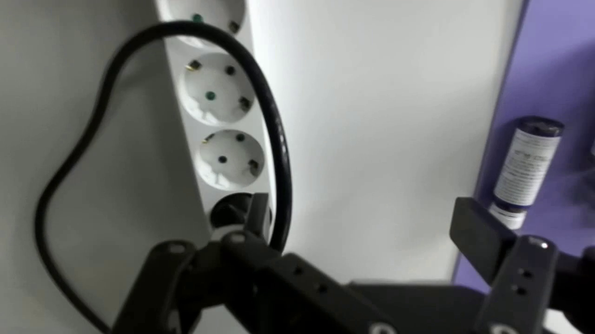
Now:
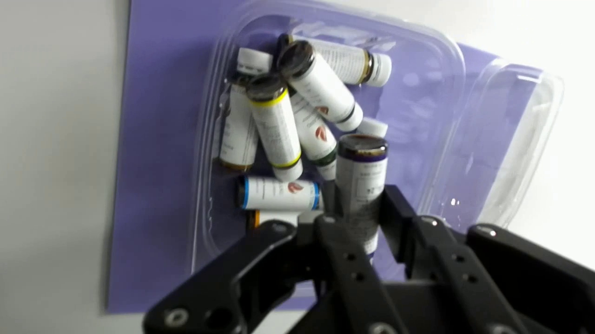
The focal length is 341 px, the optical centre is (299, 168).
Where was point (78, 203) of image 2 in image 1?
[440, 210]
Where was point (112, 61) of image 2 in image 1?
[489, 80]
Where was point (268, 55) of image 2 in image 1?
out of view
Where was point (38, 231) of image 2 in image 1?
[406, 235]
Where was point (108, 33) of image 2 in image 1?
[489, 55]
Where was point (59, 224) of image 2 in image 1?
[422, 228]
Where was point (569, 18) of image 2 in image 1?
out of view
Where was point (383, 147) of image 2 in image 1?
moved
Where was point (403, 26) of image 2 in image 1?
out of view
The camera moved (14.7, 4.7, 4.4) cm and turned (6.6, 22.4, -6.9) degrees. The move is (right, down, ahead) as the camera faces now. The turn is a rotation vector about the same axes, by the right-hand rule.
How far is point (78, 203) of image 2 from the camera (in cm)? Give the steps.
In image 1: (440, 210)
Lens distortion: small
With the camera's turn undone = (440, 210) rotated by (-6.6, -22.4, 6.9) degrees = (293, 254)
Disparity in x = 293 − 78 = 215 px
Pixels from centre = 293 − 299 = -6 px
Depth = (focal length × move right − pixels from centre × move ahead) / disparity = (341 × 14.7 − (-6) × 4.4) / 215 = (5012.7 − (-26.4)) / 215 = 5039.1 / 215 = 23.4 cm
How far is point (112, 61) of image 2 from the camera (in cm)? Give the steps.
In image 1: (489, 80)
Lens distortion: small
With the camera's turn undone = (489, 80) rotated by (-6.6, -22.4, 6.9) degrees = (343, 142)
Disparity in x = 343 − 112 = 231 px
Pixels from centre = 343 − 299 = 44 px
Depth = (focal length × move right − pixels from centre × move ahead) / disparity = (341 × 14.7 − 44 × 4.4) / 231 = (5012.7 − 193.6) / 231 = 4819.1 / 231 = 20.9 cm
